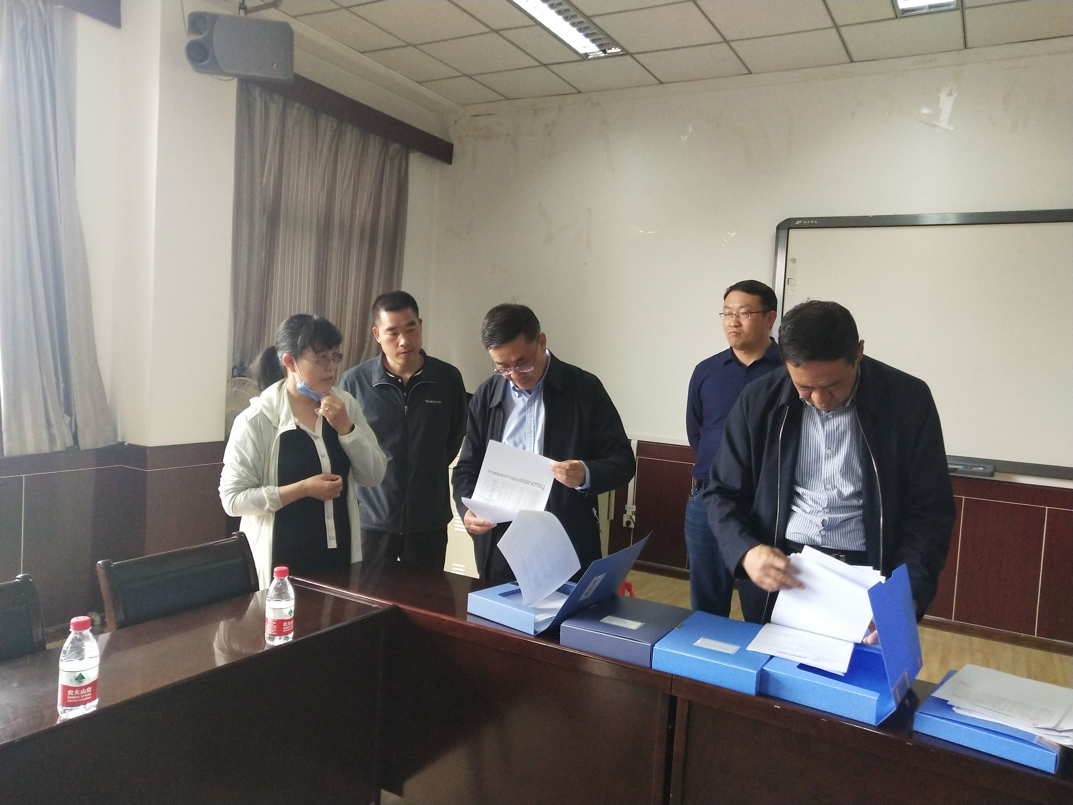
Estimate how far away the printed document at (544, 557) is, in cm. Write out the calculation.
Endpoints: (520, 510), (555, 590)
Physical size ≈ 22.4 cm
Size in the image = √((555 − 520)² + (590 − 510)²) = 87 px
Focal length ≈ 930 px
Distance from the camera = focal length × physical size ÷ size in the image = 930 × 22.4 ÷ 87 = 239.4 cm
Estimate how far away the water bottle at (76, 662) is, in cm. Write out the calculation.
Endpoints: (80, 616), (76, 716)
Physical size ≈ 17.8 cm
Size in the image = √((80 − 76)² + (716 − 616)²) = 100 px
Distance from the camera = focal length × physical size ÷ size in the image = 930 × 17.8 ÷ 100 = 165.5 cm
